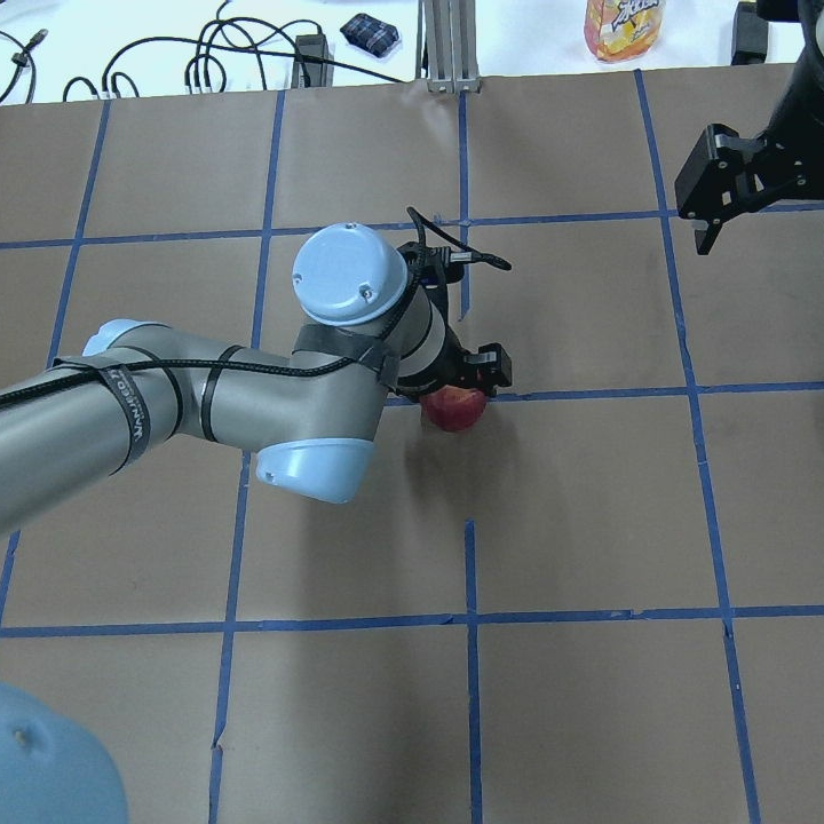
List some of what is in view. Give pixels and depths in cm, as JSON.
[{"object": "dark blue small pouch", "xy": [372, 36], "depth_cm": 120.3}, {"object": "yellow juice bottle", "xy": [615, 31], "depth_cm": 113.6}, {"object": "aluminium frame post", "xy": [446, 54], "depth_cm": 100.8}]
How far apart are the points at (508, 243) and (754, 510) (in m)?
0.41
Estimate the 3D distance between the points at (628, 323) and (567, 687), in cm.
40.3
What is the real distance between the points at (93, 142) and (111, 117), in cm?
4.6
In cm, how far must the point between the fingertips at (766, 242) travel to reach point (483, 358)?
27.5
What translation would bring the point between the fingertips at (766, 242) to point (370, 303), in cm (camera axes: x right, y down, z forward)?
-27.7, 4.5, -0.9
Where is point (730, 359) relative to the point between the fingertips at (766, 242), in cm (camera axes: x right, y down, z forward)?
8.8, 6.2, 32.2
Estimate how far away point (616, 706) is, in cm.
74.4
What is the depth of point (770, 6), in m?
0.46
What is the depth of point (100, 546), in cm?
83.6
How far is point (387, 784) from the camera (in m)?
0.73
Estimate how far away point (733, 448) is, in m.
0.84
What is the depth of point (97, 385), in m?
0.49
